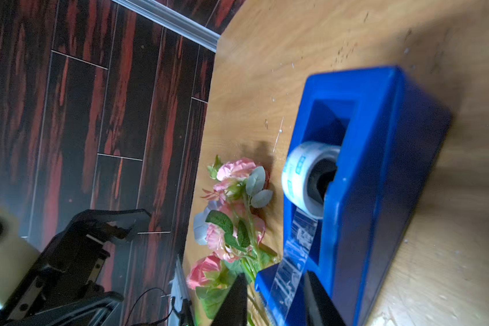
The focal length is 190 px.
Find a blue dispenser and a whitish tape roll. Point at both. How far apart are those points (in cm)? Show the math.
Blue dispenser: at (365, 110), depth ≈ 8.1 cm
Whitish tape roll: at (303, 168), depth ≈ 9.5 cm
Gap in the image plane ≈ 3.2 cm
Depth gap = 9.5 - 8.1 = 1.4 cm
Distance = √(gap in the image plane² + depth gap²) = √(3.2² + 1.4²) = 3.5 cm
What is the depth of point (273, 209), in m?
0.243
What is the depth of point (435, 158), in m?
0.111
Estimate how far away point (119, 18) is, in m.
0.554
